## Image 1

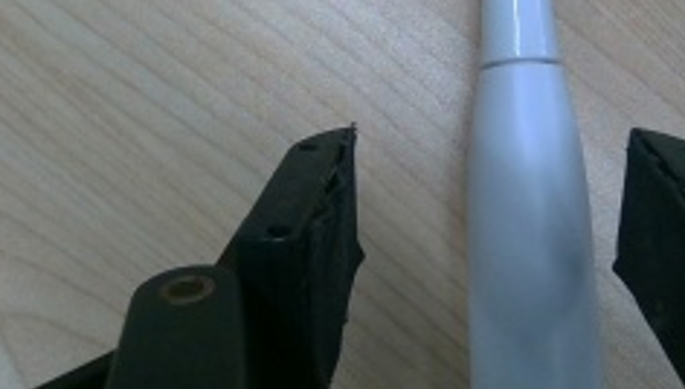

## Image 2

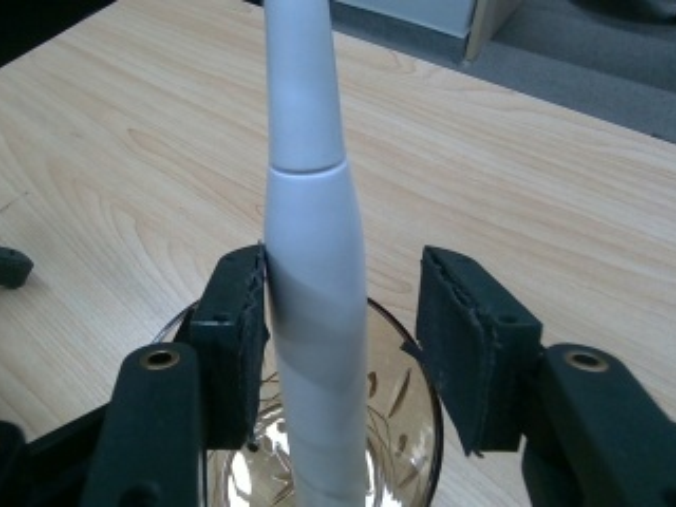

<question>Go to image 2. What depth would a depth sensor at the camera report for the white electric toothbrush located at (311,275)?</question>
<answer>Roughly 88 mm</answer>
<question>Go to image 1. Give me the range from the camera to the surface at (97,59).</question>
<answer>Roughly 141 mm</answer>
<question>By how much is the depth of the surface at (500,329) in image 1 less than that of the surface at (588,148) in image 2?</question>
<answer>210 mm</answer>
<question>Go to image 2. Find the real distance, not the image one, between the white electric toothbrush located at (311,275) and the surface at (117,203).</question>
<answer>Roughly 233 mm</answer>
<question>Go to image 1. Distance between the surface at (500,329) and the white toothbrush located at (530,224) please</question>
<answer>Roughly 16 mm</answer>
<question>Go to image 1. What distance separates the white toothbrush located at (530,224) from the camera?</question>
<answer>Roughly 90 mm</answer>
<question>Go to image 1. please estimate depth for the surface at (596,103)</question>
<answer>Roughly 130 mm</answer>
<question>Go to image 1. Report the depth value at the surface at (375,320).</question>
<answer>Roughly 136 mm</answer>
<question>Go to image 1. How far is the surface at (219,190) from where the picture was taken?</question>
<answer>Roughly 139 mm</answer>
